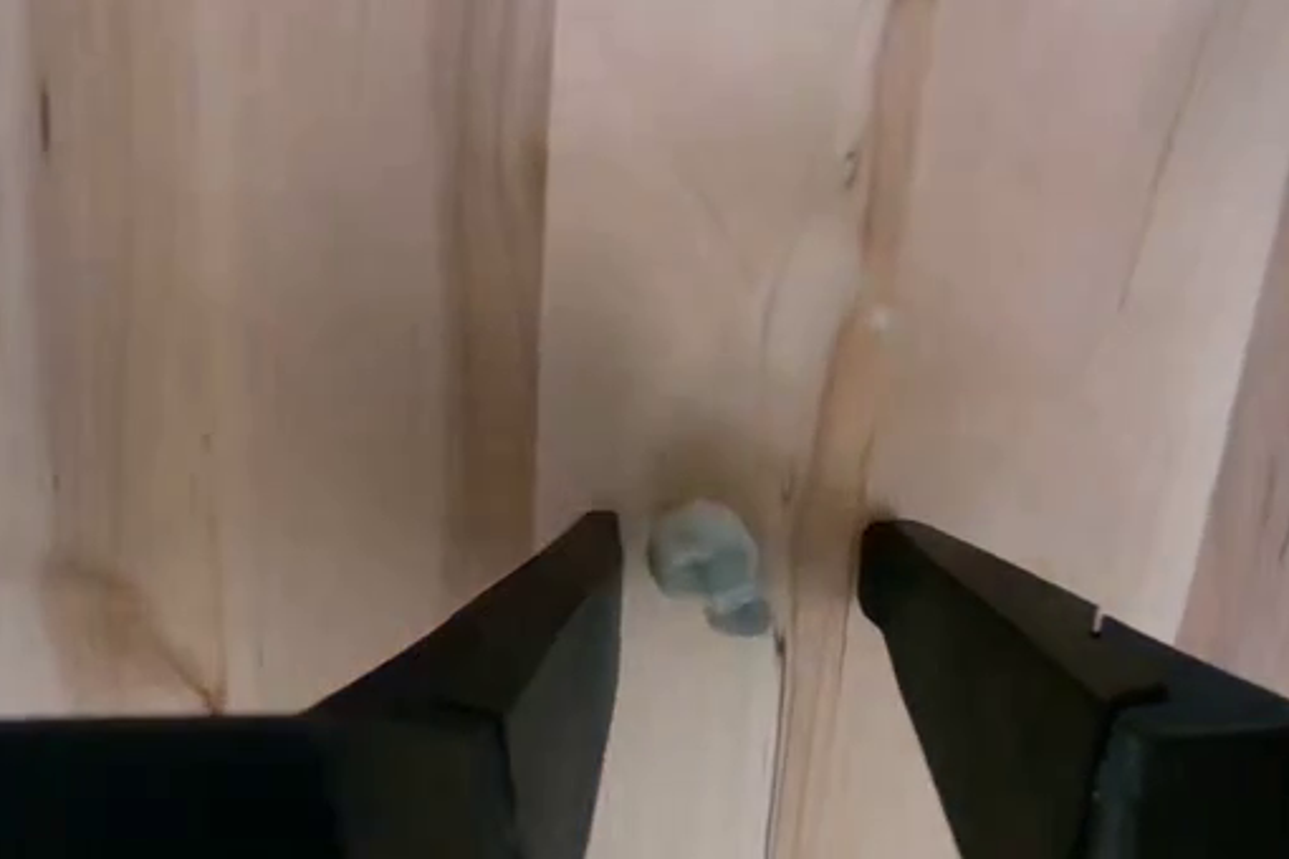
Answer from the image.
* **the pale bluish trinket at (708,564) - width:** 1.3 centimetres.
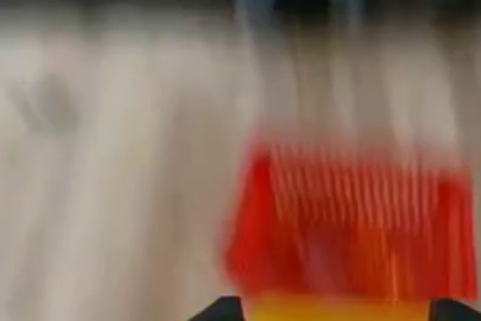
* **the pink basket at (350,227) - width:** 9.8 centimetres.
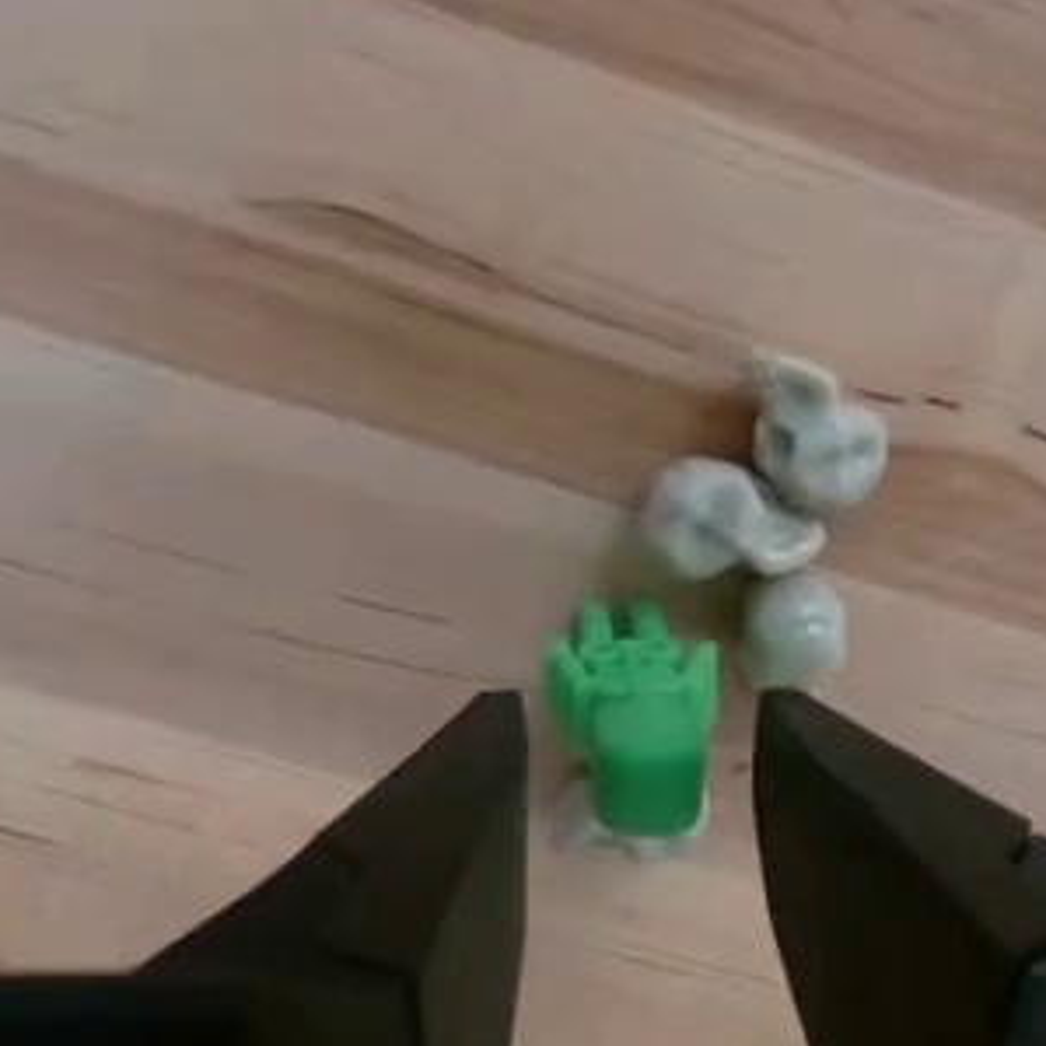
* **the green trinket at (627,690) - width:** 1.8 centimetres.
